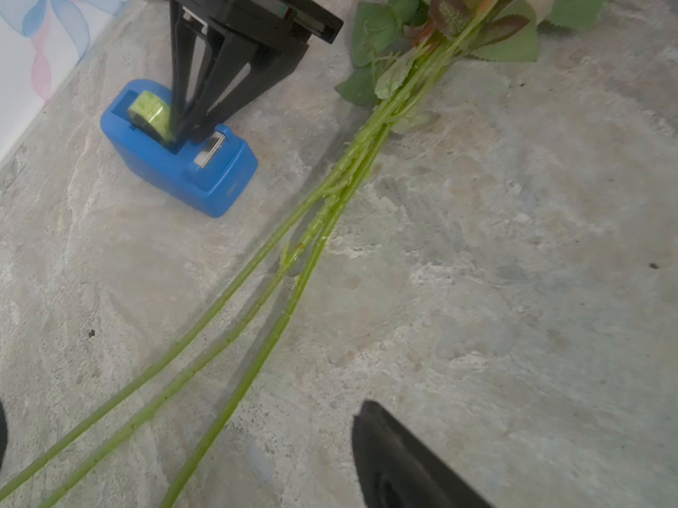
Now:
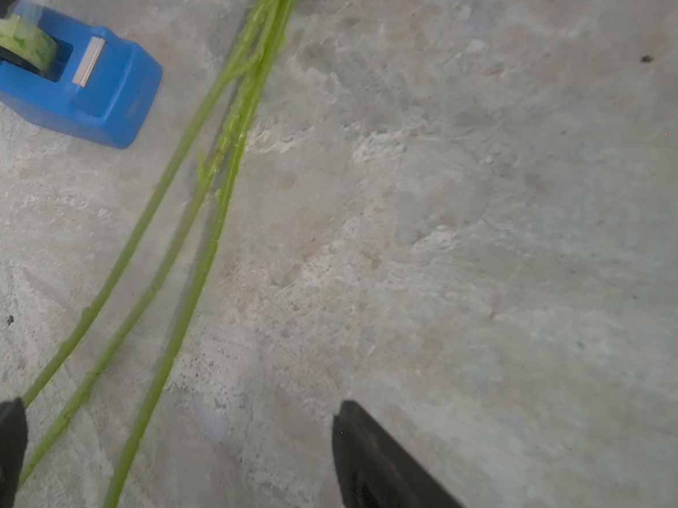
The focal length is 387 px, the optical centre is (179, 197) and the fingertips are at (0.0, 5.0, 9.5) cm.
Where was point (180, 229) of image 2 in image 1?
[256, 296]
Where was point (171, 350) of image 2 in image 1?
[237, 395]
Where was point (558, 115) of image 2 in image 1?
[580, 289]
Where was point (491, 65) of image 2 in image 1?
[532, 236]
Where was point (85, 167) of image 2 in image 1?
[178, 223]
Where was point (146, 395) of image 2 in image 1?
[208, 427]
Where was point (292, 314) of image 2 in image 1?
[342, 390]
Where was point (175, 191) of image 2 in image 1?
[259, 266]
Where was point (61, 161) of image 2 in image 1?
[157, 213]
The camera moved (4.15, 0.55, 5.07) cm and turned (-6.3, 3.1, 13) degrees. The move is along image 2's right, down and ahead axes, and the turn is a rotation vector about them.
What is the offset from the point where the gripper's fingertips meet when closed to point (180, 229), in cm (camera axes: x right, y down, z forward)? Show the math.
In image 1: (256, 296)
Lens distortion: small
With the camera's turn undone = (256, 296) rotated by (6.3, -3.1, -13) degrees = (248, 235)
Shift in x = 248 - 180 = 68 px
Pixels from centre = 248 - 179 = 69 px
Depth = (focal length * move right - pixels from centre * move ahead) / shift = (387 * 4.15 - 69 * 5.07) / 68 = (1606.05 - 349.83) / 68 = 1256.22 / 68 = 18.5 cm
Right of the camera = (x - centre x) * depth / focal length = (180 - 179) * 18.5 / 387 = 0.0 cm
Down from the camera = (y - centre y) * depth / focal length = (229 - 197) * 18.5 / 387 = 1.5 cm
From the fingertips = (right, down, depth) - fingertips = (0.0, 1.5, 18.5) - (0.0, 5.0, 9.5) = (0.0, -3.5, 9.0) cm
Would the fingertips close on that exact spot? no
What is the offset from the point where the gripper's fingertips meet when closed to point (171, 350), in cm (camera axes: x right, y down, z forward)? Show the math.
In image 1: (237, 395)
Lens distortion: small
With the camera's turn undone = (237, 395) rotated by (6.3, -3.1, -13) degrees = (250, 328)
Shift in x = 250 - 171 = 79 px
Pixels from centre = 250 - 179 = 71 px
Depth = (focal length * move right - pixels from centre * move ahead) / shift = (387 * 4.15 - 71 * 5.07) / 79 = (1606.05 - 359.97) / 79 = 1246.08 / 79 = 15.8 cm
Right of the camera ≈ -0.3 cm
Down from the camera ≈ 5.8 cm
From the fingertips = (right, down, depth) - fingertips = (-0.3, 5.8, 15.8) - (0.0, 5.0, 9.5) = (-0.3, 0.8, 6.3) cm
Would the fingertips close on that exact spot? no
